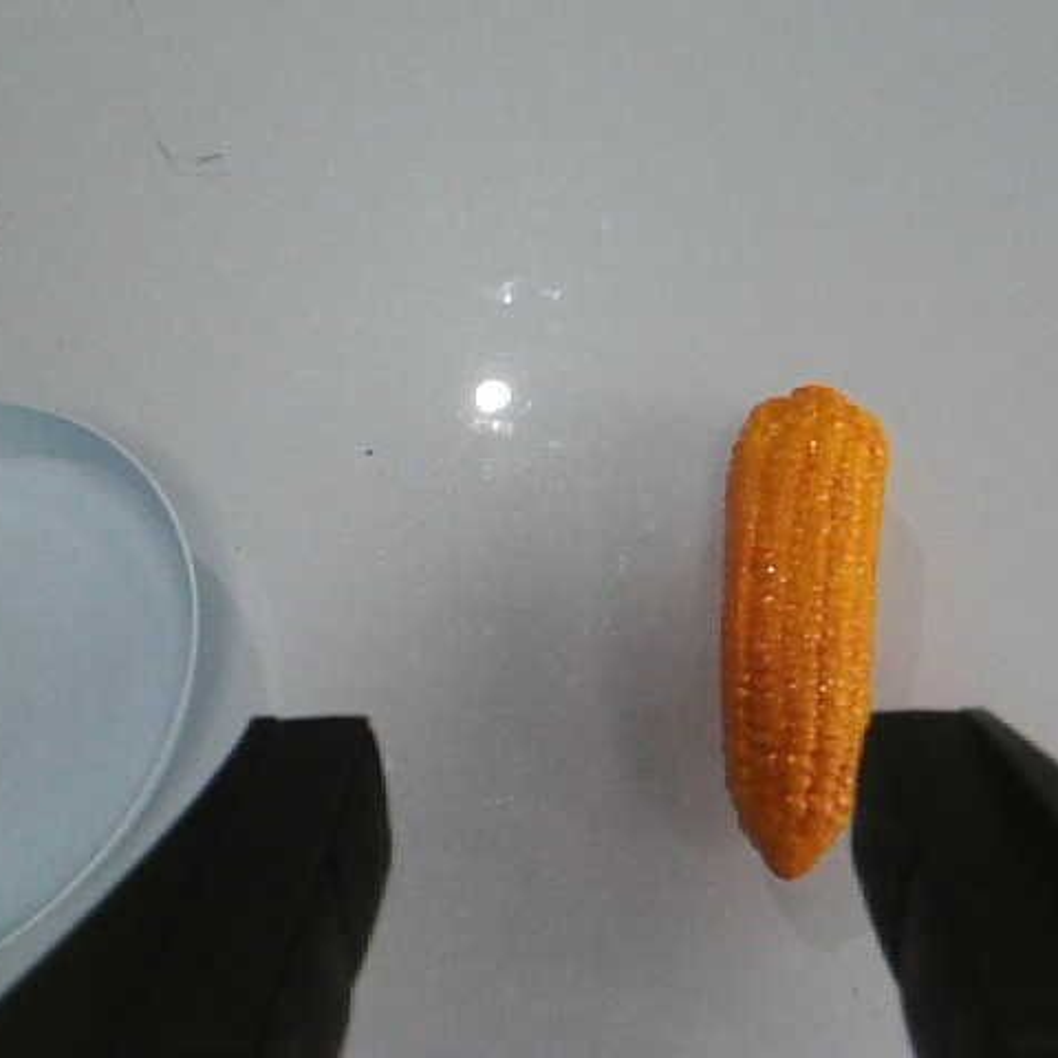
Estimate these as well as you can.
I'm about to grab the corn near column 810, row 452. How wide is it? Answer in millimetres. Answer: Approximately 40 mm.
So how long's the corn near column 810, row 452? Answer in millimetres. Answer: Approximately 137 mm.
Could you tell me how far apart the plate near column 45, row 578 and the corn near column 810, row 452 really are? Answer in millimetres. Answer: Approximately 260 mm.
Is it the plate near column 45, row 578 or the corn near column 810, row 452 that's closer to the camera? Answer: The corn.
